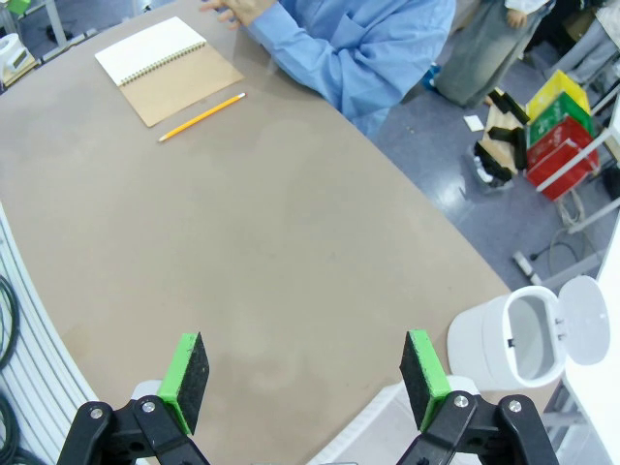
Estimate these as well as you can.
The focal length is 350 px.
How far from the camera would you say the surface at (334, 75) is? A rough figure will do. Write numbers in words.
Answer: twenty-three inches
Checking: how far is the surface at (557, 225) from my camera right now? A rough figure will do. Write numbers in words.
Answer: seventy-three inches
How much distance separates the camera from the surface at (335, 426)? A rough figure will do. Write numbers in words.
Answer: seventeen inches
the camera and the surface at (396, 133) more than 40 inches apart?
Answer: yes
